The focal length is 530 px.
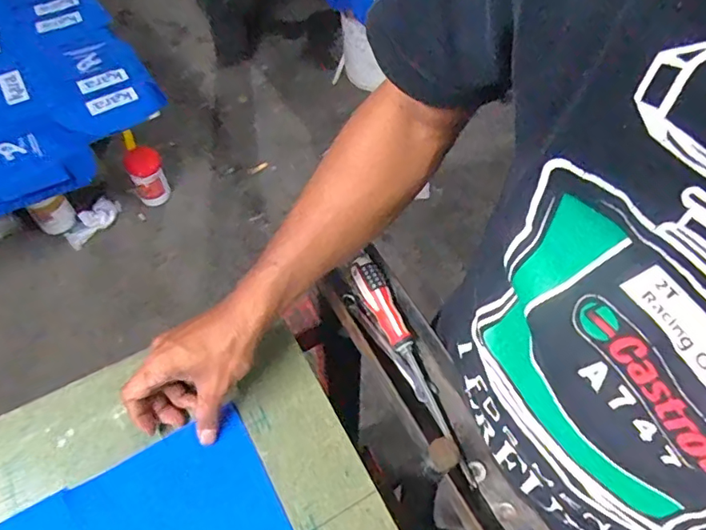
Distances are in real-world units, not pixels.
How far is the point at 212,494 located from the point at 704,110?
0.46 meters

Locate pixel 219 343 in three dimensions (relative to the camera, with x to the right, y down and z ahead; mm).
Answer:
(-109, 64, 440)

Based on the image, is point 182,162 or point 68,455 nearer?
point 68,455

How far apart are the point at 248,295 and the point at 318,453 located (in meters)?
0.15

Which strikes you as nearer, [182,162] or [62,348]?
[62,348]

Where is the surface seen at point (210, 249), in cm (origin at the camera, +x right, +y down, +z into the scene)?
(-43.4, -4.8, 162.5)

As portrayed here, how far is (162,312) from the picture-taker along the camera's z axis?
161.7 cm

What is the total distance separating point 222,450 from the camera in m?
0.48

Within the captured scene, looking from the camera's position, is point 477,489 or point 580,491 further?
point 477,489

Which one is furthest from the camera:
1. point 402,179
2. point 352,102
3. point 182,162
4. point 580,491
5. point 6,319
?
point 352,102

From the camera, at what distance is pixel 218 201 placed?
1698 millimetres

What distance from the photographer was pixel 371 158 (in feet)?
1.38

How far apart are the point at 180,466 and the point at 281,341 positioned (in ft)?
0.46

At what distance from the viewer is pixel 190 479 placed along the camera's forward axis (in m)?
0.47

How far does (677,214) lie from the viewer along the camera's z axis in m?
0.20

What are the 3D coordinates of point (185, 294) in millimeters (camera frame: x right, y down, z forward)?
(-508, 88, 1624)

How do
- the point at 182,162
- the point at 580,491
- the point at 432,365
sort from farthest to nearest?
1. the point at 182,162
2. the point at 432,365
3. the point at 580,491

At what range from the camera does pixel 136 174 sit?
1.51 meters

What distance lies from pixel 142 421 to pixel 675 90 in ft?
1.48

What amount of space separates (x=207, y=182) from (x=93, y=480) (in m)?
1.35

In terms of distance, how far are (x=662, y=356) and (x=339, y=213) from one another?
263 millimetres

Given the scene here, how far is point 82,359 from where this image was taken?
5.039ft

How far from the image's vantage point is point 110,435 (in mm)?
478
